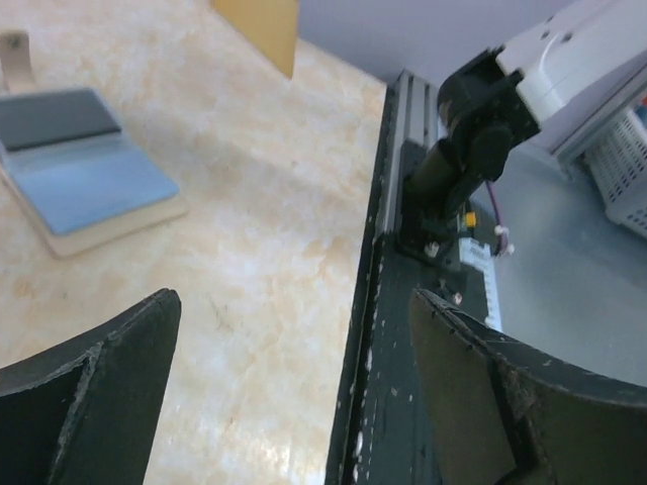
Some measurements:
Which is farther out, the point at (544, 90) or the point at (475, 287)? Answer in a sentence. Seen from the camera, of the point at (544, 90) and the point at (475, 287) the further one is the point at (475, 287).
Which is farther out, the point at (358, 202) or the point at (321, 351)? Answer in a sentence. Seen from the camera, of the point at (358, 202) and the point at (321, 351) the further one is the point at (358, 202).
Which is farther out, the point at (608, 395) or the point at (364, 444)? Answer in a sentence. Seen from the camera, of the point at (608, 395) and the point at (364, 444) the further one is the point at (364, 444).
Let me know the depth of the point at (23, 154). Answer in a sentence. From the viewpoint of this photo, the point at (23, 154) is 28.7 cm away.
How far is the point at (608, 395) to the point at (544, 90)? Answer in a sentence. As the crow flies, the point at (608, 395) to the point at (544, 90) is 36.4 cm.
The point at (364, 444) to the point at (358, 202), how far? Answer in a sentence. The vector from the point at (364, 444) to the point at (358, 202) has a length of 23.4 cm.
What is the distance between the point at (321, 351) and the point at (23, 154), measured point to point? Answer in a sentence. The segment joining the point at (321, 351) and the point at (23, 154) has a length of 25.1 cm.
